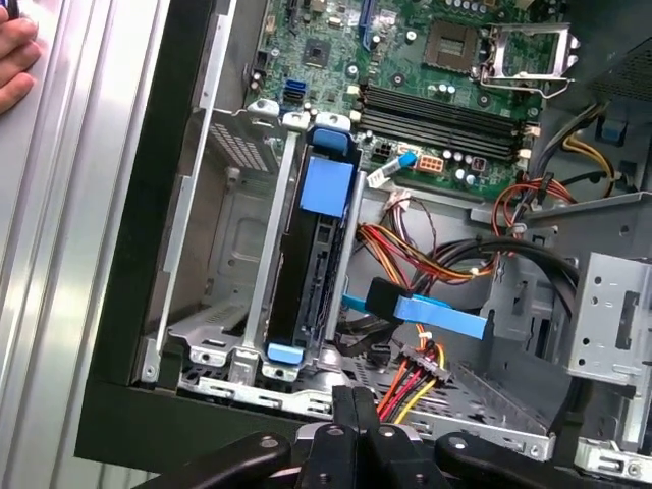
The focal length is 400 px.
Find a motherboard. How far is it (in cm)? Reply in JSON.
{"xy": [390, 65], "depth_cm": 34.3}
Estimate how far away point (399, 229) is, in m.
0.325
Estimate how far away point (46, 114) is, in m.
0.350
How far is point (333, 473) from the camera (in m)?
0.088
